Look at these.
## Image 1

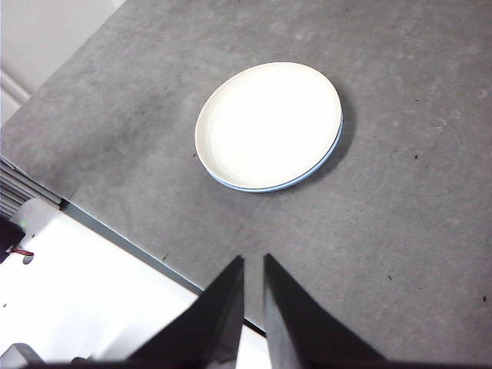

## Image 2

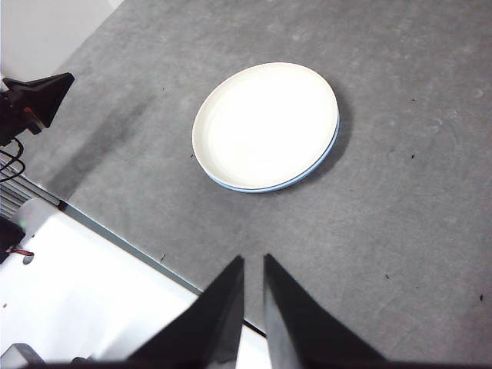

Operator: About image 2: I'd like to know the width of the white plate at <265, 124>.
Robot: 20.0cm or so.
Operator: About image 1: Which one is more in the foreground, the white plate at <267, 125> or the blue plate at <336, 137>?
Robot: The blue plate is nearer the lens.
